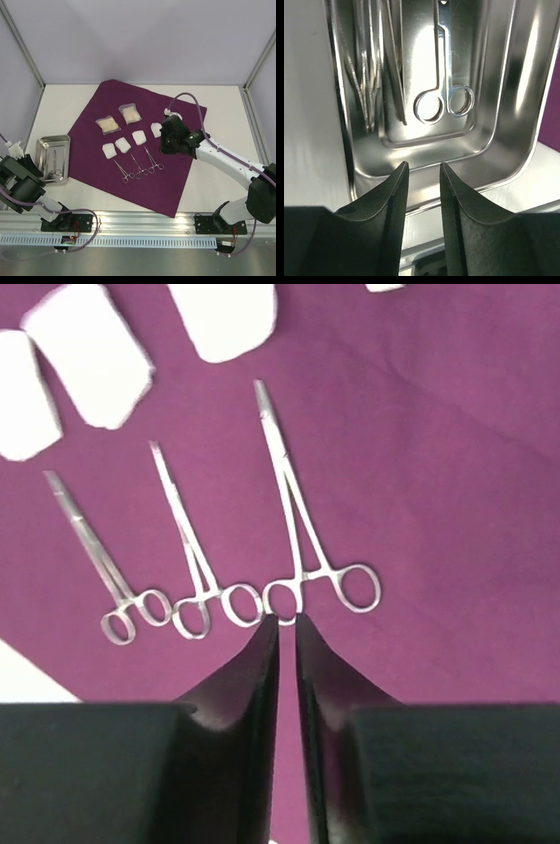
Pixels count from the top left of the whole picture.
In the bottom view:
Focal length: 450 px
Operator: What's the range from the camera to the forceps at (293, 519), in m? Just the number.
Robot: 0.259
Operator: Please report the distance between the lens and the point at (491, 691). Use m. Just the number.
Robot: 0.249
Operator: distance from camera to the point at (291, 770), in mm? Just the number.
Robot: 305
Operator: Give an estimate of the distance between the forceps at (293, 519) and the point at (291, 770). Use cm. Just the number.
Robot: 17.2
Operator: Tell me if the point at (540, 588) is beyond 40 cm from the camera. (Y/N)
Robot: N.
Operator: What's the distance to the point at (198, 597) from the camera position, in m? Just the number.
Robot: 0.292
